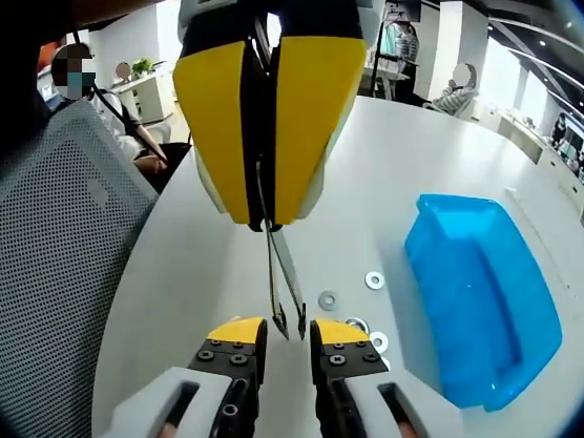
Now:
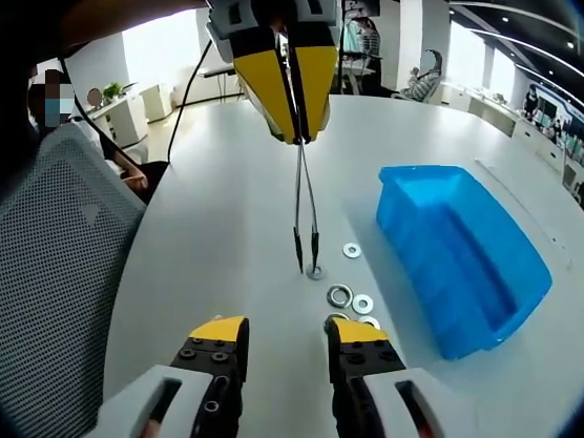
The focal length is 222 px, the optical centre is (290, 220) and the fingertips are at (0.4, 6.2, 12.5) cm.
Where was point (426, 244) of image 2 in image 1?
[451, 282]
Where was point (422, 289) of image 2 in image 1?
[440, 334]
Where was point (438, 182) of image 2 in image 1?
[473, 215]
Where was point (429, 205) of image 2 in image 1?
[460, 239]
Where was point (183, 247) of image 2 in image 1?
[191, 250]
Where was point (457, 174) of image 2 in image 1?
[492, 209]
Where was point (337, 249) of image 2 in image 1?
[359, 277]
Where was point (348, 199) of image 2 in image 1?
[377, 219]
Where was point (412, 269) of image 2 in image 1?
[433, 310]
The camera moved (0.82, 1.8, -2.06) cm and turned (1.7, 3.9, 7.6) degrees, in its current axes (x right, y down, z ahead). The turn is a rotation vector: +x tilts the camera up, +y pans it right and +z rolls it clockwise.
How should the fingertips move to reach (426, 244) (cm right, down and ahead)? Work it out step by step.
Same point in image 1: (451, 282)
Lens distortion: too large to triangulate
Estimated depth ≈ 13.2 cm
Right of the camera ≈ 9.4 cm
Down from the camera ≈ 1.7 cm
Offset = (right, down, depth) - fingertips = (9.4, 1.7, 13.2) - (0.4, 6.2, 12.5) = (9.0, -4.5, 0.7) cm
Would the fingertips close on that exact spot? no
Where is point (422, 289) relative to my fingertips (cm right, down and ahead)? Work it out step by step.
Same point in image 1: (440, 334)
Lens distortion: too large to triangulate
Estimated depth ≈ 13.8 cm
Right of the camera ≈ 9.8 cm
Down from the camera ≈ 5.1 cm
Offset = (right, down, depth) - fingertips = (9.8, 5.1, 13.8) - (0.4, 6.2, 12.5) = (9.4, -1.1, 1.3) cm
Would the fingertips close on that exact spot? no
